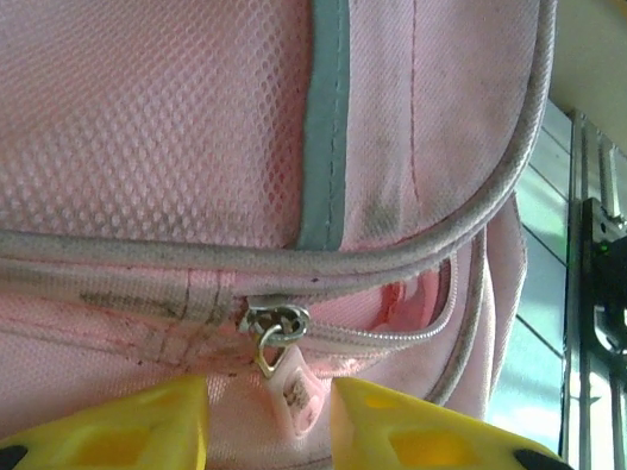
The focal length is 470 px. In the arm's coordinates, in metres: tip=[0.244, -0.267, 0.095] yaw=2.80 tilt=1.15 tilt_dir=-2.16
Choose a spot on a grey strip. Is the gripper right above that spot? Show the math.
Grey strip: pixel (324, 190)
Going straight down, the gripper lands at: (248, 410)
Gap right in the image ≈ -0.005 m (measured in the arm's xy plane; from this camera angle, the point appears right of the landing spot)
Gap up in the image ≈ 0.029 m
Image right, in the arm's axes = (cos(yaw), sin(yaw)) = (cos(2.80), sin(2.80)) = (-0.942, 0.335)
Image up, in the arm's axes = (-sin(yaw), cos(yaw)) = (-0.335, -0.942)
Move = gap right × image right + gap up × image up = -0.005 × (-0.942, 0.335) + 0.029 × (-0.335, -0.942) = (-0.005, -0.029) m
Goal = tip + move = (0.244, -0.267) + (-0.005, -0.029) = (0.239, -0.296) m
Length of the move = √((-0.005)² + (-0.029)²) = 0.029 m
Lined up (within 0.02 m)? 0.029 ≥ 0.02, so no
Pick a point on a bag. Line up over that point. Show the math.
Bag: pixel (231, 161)
Going straight down, the gripper lands at: (248, 410)
Gap right in the image ≈ -0.023 m
Gap up in the image ≈ 0.032 m
Image right, in the arm's axes = (cos(yaw), sin(yaw)) = (cos(2.80), sin(2.80)) = (-0.942, 0.335)
Image up, in the arm's axes = (-sin(yaw), cos(yaw)) = (-0.335, -0.942)
Move = gap right × image right + gap up × image up = -0.023 × (-0.942, 0.335) + 0.032 × (-0.335, -0.942) = (0.011, -0.038) m
Goal = tip + move = (0.244, -0.267) + (0.011, -0.038) = (0.255, -0.305) m
Length of the move = √(0.011² + (-0.038)²) = 0.040 m
Lined up already (within 0.02 m)? 0.040 ≥ 0.02, so no
